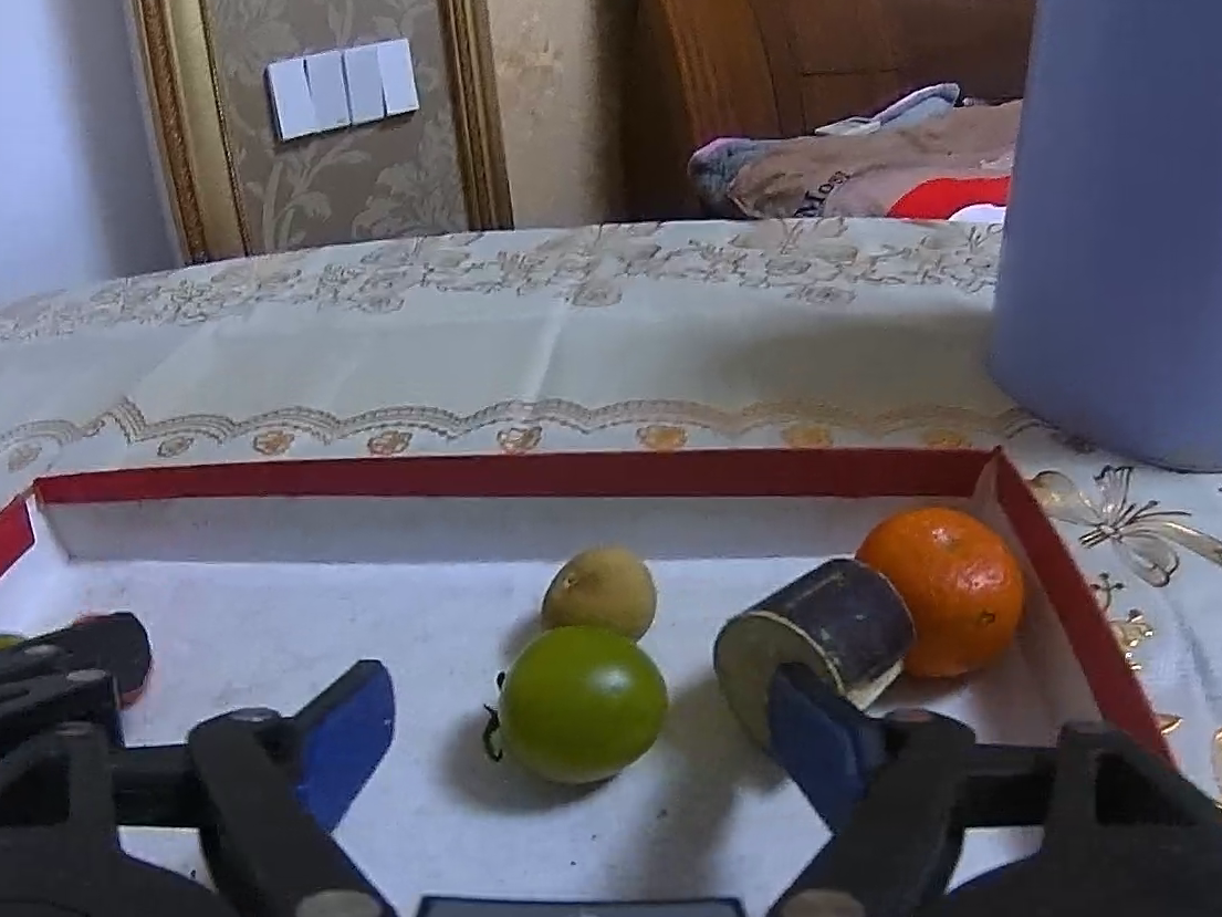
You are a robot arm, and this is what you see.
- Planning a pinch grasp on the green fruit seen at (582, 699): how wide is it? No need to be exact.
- 34 mm
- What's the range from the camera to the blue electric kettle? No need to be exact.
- 233 mm
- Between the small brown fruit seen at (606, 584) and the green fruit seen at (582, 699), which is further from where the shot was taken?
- the small brown fruit
